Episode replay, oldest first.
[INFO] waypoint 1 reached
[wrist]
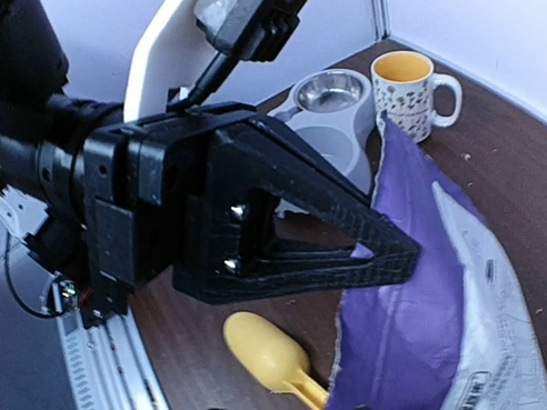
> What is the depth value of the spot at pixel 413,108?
~19.3in
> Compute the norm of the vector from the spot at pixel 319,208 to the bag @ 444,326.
~2.5in
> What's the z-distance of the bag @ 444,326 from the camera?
~4.8in
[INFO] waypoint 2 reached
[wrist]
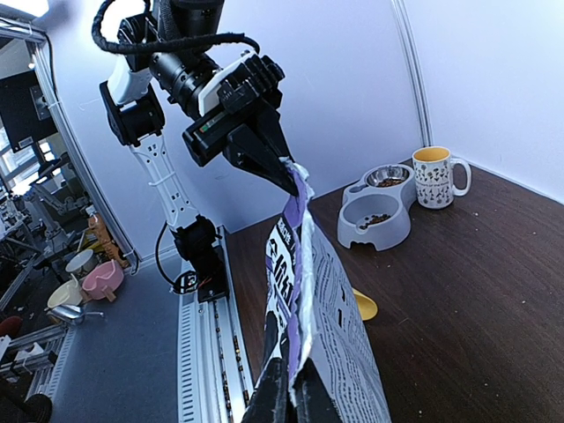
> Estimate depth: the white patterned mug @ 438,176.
~22.4in
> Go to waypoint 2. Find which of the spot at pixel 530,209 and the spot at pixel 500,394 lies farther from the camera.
the spot at pixel 530,209
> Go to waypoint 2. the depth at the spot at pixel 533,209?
~19.1in
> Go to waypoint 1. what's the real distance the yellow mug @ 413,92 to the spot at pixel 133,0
~18.2in
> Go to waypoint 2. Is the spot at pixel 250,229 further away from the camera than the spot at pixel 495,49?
yes
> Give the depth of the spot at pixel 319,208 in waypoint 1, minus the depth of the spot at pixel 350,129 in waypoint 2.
-28.9in
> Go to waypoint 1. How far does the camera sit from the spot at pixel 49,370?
~17.8in
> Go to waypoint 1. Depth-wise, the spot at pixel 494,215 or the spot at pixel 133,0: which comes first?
the spot at pixel 494,215
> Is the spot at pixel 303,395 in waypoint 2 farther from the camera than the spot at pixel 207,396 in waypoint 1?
no
